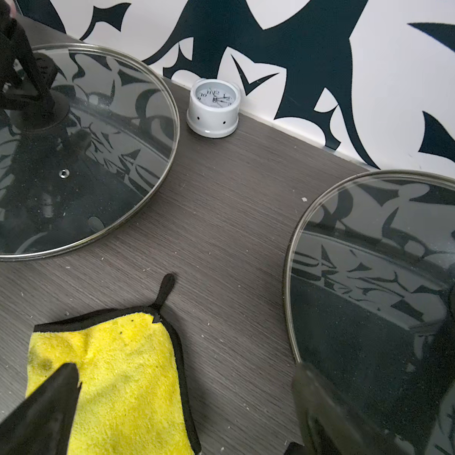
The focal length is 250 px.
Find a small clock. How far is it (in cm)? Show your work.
Location: (214, 93)
Edges: (189, 105), (238, 112)
Apparent span = √((238 - 189)² + (112 - 105)²) = 49 px
Actual span ≈ 7.6 cm
Depth = focal length × actual span / apparent span = 250 × 7.6 / 49 = 38.8 cm
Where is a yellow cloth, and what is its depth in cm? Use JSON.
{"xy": [127, 419], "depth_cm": 22.5}
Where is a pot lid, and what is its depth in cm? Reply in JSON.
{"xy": [11, 195], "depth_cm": 25.7}
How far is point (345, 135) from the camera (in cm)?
41.2
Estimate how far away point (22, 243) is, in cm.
23.5
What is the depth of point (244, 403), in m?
0.260
